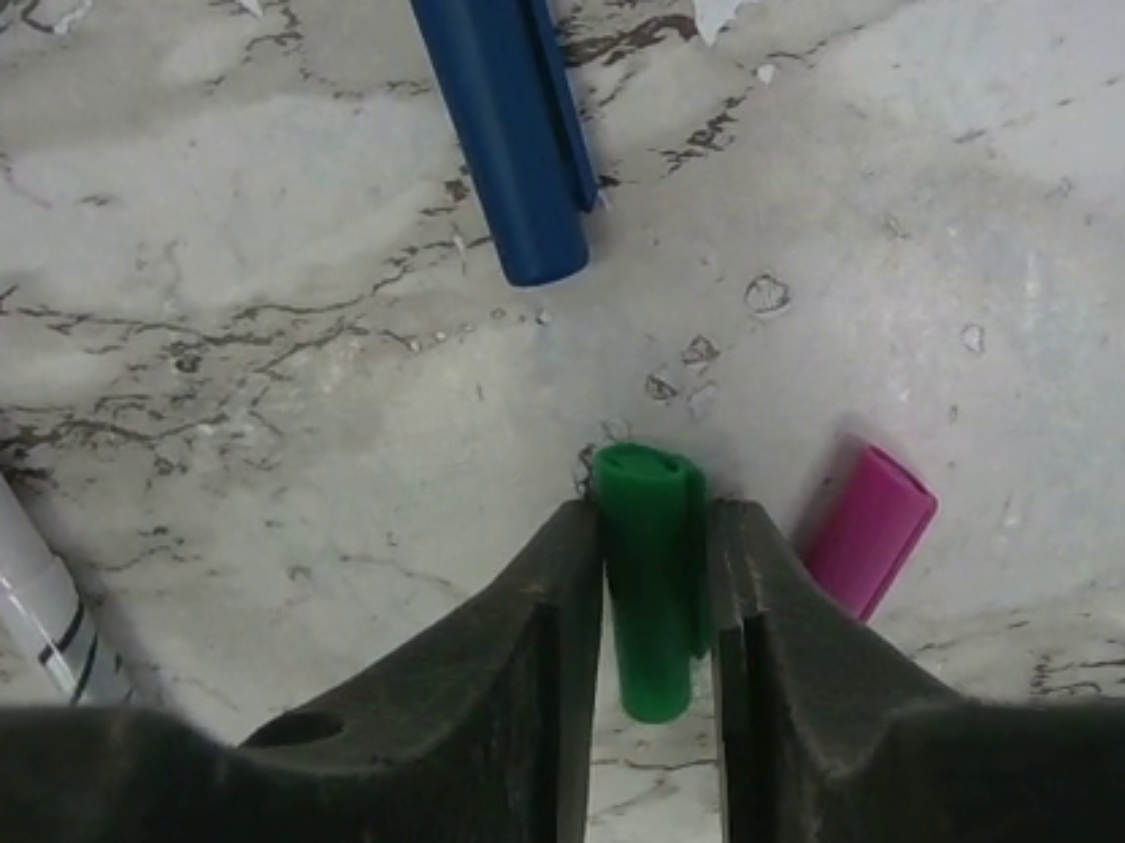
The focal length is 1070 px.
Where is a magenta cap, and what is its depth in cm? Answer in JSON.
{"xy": [877, 520], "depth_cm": 14.8}
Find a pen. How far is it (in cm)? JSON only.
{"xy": [31, 587], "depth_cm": 14.6}
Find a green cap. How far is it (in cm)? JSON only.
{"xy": [650, 493], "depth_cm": 13.9}
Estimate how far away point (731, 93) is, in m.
0.131
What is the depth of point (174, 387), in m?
0.144
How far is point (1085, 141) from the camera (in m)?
0.134
